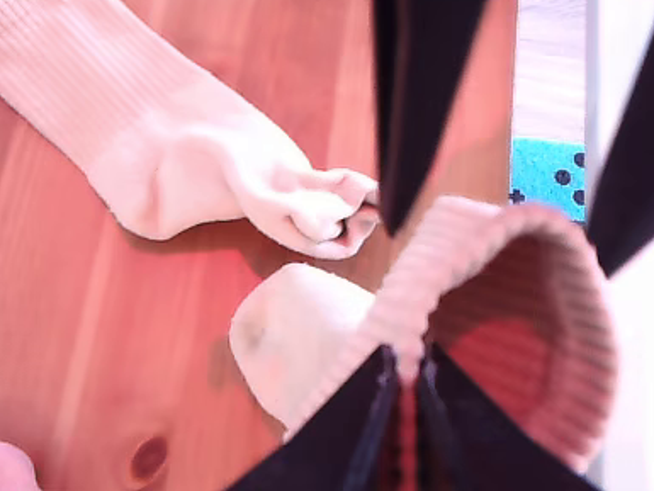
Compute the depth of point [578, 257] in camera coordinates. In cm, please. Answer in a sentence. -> From where the picture was taken, point [578, 257] is about 12.6 cm away.
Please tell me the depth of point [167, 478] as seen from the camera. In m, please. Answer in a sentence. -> The distance from the camera to point [167, 478] is 0.315 m.
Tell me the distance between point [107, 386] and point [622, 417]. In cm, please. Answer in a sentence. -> The segment joining point [107, 386] and point [622, 417] has a length of 21.0 cm.
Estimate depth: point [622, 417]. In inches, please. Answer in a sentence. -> The camera is separated from point [622, 417] by 12.3 in.
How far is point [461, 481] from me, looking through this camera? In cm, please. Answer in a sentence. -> The distance from the camera to point [461, 481] is 8.9 cm.
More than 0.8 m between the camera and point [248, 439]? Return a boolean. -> false
